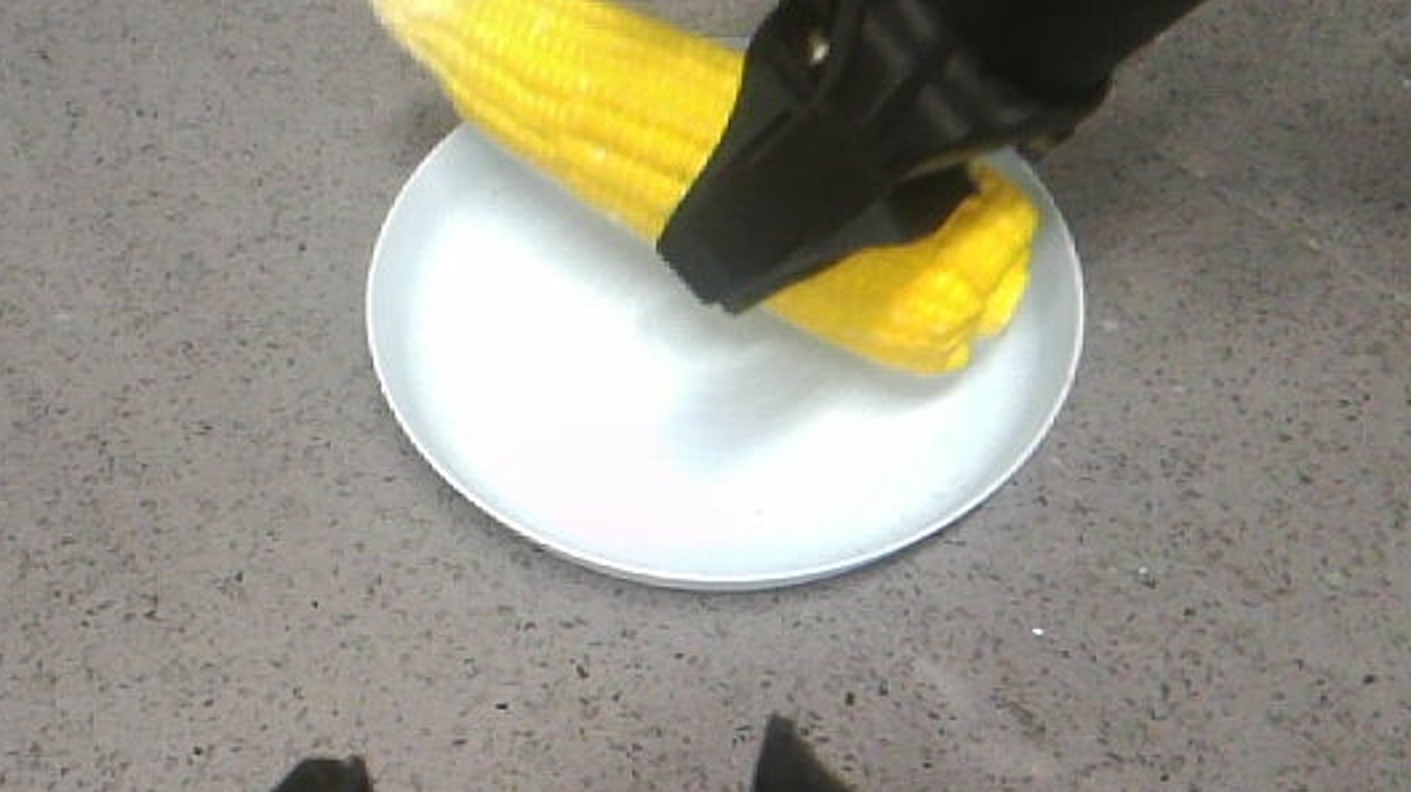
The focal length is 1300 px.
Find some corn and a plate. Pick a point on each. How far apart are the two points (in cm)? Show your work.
Corn: pixel (612, 100), depth ≈ 32.7 cm
Plate: pixel (673, 441), depth ≈ 33.5 cm
Difference in the image plane ≈ 8.6 cm
Depth difference = 33.5 - 32.7 = 0.8 cm
Straight-line distance = √(difference in the image plane² + depth difference²) = √(8.6² + 0.8²) = 8.6 cm
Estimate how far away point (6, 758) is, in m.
0.305
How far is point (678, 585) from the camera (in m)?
0.300
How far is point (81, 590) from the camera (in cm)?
32.8
